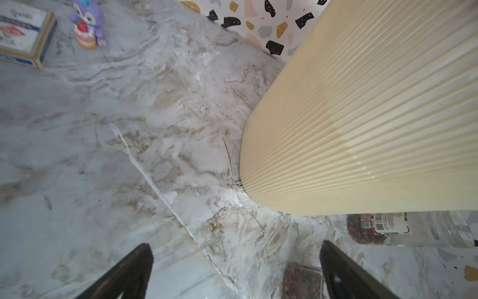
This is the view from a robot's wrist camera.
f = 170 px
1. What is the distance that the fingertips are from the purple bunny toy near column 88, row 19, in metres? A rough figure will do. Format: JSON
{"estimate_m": 0.36}
